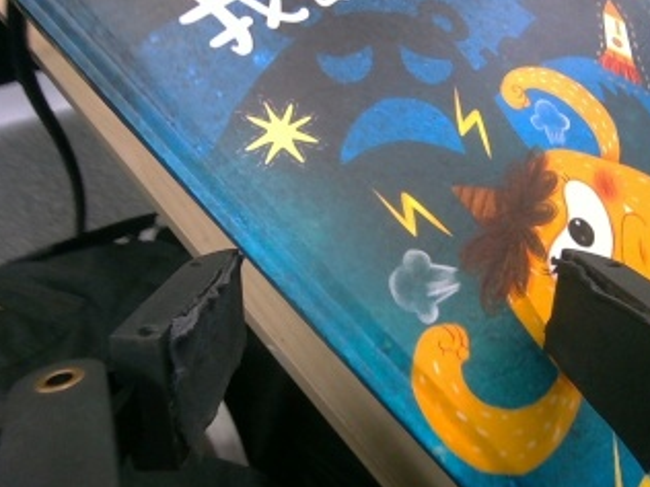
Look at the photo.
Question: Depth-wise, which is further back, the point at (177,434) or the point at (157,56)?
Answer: point at (157,56)

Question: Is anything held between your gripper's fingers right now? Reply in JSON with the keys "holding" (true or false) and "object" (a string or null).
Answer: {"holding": false, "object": null}

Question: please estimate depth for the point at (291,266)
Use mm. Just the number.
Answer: 88

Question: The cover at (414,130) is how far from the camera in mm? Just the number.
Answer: 114

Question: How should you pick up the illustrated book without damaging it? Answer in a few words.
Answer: Grip its edge gently, keeping it closed.

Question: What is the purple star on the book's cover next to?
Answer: The star is actually yellow, and it's next to the dark shape with a blue-eyed face.

